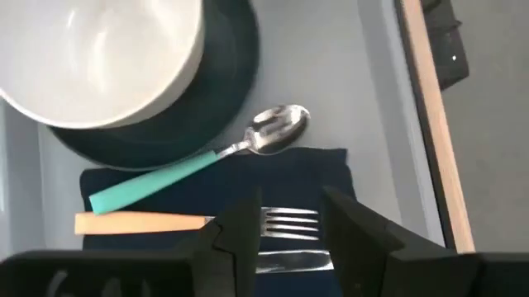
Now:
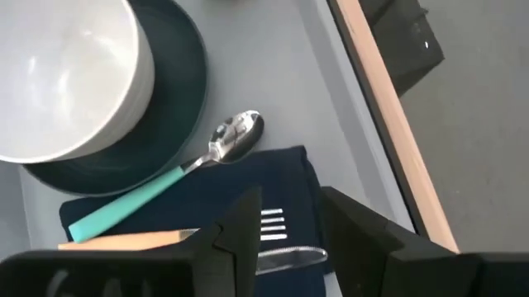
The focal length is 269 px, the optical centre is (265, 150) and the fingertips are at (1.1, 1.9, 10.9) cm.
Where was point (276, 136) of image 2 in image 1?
[318, 134]
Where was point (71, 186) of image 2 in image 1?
[96, 154]
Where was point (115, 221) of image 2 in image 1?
[137, 198]
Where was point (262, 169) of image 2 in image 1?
[300, 167]
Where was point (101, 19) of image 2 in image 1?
out of view
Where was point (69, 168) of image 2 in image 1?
[96, 135]
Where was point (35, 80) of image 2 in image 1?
[72, 36]
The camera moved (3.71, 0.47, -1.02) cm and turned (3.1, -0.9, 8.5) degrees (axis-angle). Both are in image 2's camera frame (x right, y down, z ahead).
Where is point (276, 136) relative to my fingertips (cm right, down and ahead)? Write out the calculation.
In image 1: (318, 134)
Lens distortion: small
Corrected for the turn = (318, 134) rotated by (-3.1, 0.9, -8.5) degrees = (320, 141)
Shift in x = 320 - 276 = 44 px
Pixels from centre = 320 - 265 = 55 px
Depth = (focal length × move right - pixels from centre × move ahead) / shift = (269 × 3.71 - 55 × (-1.02)) / 44 = (997.99 - (-56.1)) / 44 = 1054.09 / 44 = 24.0 cm
Right of the camera = (x - centre x) × depth / focal length = (276 - 265) × 24.0 / 269 = 1.0 cm
Down from the camera = (y - centre y) × depth / focal length = (136 - 150) × 24.0 / 269 = -1.2 cm
From the fingertips = (right, down, depth) - fingertips = (1.0, -1.2, 24.0) - (1.1, 1.9, 10.9) = (-0.1, -3.1, 13.1) cm
Between the fingers? no
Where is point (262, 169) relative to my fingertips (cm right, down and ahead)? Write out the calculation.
In image 1: (300, 167)
Lens distortion: small
Corrected for the turn = (300, 167) rotated by (-3.1, 0.9, -8.5) degrees = (308, 176)
Shift in x = 308 - 262 = 46 px
Pixels from centre = 308 - 265 = 43 px
Depth = (focal length × move right - pixels from centre × move ahead) / shift = (269 × 3.71 - 43 × (-1.02)) / 46 = (997.99 - (-43.86)) / 46 = 1041.85 / 46 = 22.6 cm
Right of the camera = (x - centre x) × depth / focal length = (262 - 265) × 22.6 / 269 = -0.3 cm
Down from the camera = (y - centre y) × depth / focal length = (169 - 150) × 22.6 / 269 = 1.6 cm
From the fingertips = (right, down, depth) - fingertips = (-0.3, 1.6, 22.6) - (1.1, 1.9, 10.9) = (-1.4, -0.3, 11.7) cm
Between the fingers? no
